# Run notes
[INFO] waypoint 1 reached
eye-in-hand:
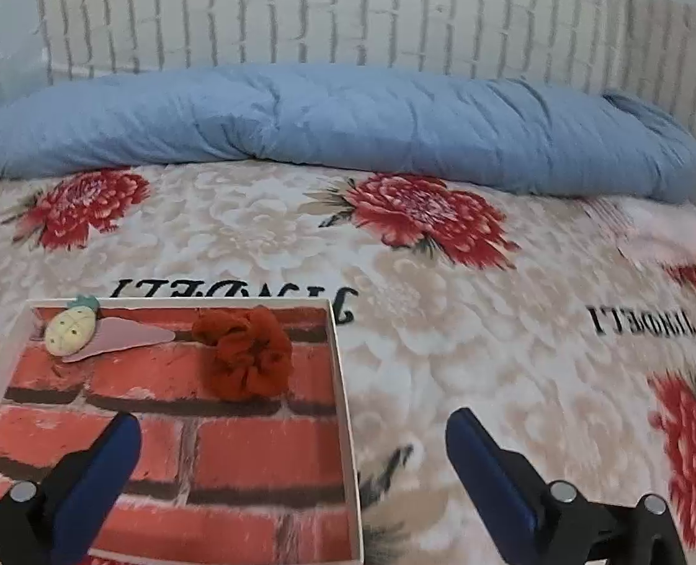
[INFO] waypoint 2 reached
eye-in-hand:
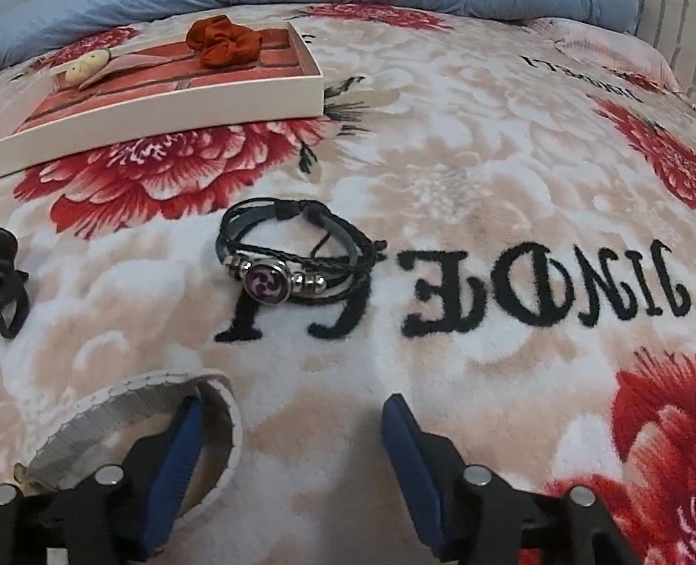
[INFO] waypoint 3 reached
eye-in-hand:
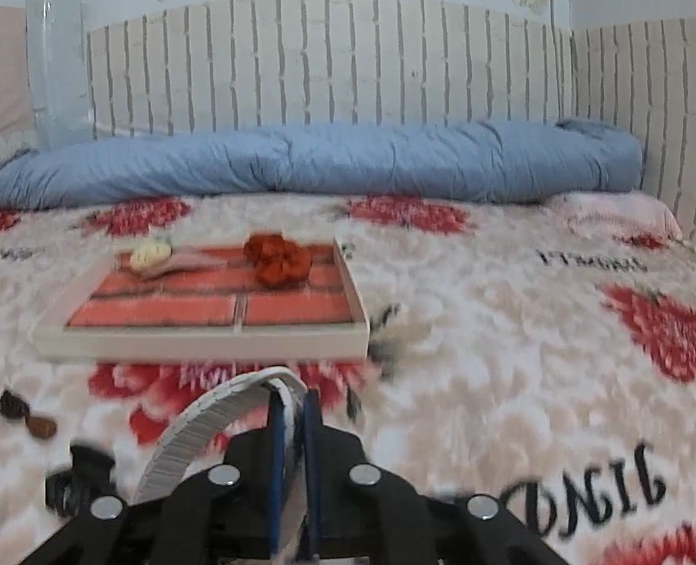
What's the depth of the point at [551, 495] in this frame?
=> Roughly 20.1 cm.
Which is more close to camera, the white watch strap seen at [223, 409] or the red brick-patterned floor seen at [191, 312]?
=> The white watch strap.
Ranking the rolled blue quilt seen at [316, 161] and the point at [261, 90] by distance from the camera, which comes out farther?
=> The point at [261, 90].
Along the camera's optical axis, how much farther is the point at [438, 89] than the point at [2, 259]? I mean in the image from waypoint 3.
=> Roughly 67.5 cm.
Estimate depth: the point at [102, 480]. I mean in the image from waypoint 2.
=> Roughly 6.1 cm.
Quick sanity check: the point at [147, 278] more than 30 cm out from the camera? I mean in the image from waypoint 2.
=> No.
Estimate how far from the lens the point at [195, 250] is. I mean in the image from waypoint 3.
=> Roughly 50.4 cm.
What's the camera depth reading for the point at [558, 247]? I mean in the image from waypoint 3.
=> Roughly 64.5 cm.
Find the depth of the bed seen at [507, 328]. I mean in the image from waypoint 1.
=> Roughly 39.7 cm.
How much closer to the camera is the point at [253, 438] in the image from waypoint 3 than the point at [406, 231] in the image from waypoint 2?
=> 11.0 cm.
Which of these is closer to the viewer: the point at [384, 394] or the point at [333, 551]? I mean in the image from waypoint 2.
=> The point at [333, 551].
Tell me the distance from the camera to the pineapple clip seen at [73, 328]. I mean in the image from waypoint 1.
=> Roughly 27.7 cm.
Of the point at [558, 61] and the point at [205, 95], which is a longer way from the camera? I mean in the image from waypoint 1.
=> The point at [558, 61].
